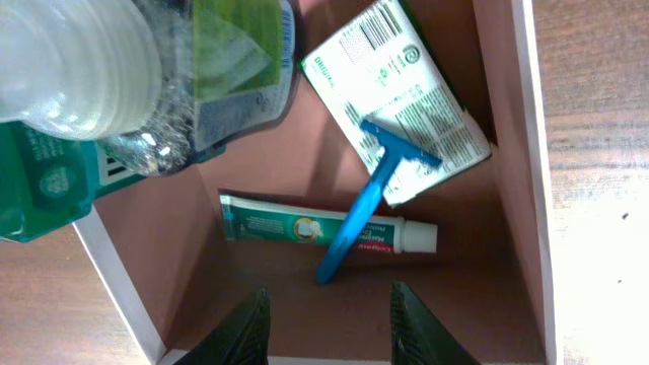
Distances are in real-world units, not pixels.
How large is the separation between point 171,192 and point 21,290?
1.074 feet

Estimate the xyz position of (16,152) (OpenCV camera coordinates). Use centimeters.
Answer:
(-9.3, -0.9, 9.9)

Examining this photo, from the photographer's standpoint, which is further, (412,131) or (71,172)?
(412,131)

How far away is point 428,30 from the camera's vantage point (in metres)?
0.163

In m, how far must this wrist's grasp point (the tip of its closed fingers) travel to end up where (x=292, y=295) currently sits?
0.121

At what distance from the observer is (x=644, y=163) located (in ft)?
0.508

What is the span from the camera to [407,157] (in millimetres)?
155

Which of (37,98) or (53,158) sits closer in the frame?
(37,98)

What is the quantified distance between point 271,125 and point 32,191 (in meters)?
0.108

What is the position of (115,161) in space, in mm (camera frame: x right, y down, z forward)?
(-87, -8, 137)

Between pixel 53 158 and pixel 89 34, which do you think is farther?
pixel 53 158

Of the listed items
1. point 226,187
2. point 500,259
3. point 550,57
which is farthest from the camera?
point 226,187

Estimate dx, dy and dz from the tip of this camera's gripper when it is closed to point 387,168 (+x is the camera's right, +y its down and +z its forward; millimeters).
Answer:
(32, -41, 63)

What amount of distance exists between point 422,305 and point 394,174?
0.092m

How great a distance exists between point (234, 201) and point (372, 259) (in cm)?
10.1

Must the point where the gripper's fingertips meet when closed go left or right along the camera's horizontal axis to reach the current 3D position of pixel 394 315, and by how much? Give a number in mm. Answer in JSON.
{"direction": "right", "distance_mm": 19}

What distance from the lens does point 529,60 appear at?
0.079 metres

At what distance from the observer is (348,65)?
154 mm

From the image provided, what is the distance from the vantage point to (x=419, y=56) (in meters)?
0.147

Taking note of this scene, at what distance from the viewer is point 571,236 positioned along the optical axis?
0.578ft

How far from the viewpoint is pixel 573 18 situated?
0.144 metres

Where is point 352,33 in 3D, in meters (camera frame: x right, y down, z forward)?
(0.014, -0.067, 0.148)

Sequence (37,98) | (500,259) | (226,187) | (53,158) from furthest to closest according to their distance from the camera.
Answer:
1. (226,187)
2. (500,259)
3. (53,158)
4. (37,98)

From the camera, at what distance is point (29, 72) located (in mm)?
72

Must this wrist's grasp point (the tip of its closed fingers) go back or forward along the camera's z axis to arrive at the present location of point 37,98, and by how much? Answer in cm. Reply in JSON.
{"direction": "back", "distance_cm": 1.9}

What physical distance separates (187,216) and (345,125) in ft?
0.409

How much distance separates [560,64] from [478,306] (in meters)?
0.121
